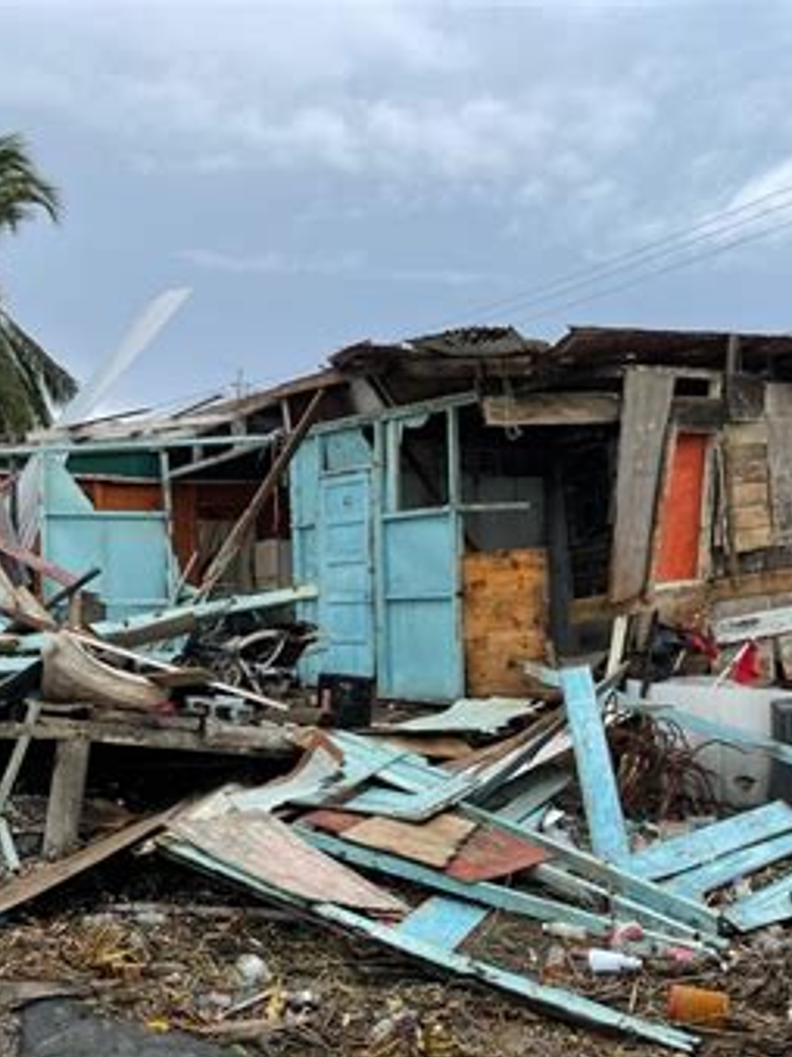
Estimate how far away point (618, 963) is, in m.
4.754
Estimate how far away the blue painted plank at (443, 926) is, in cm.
500.8
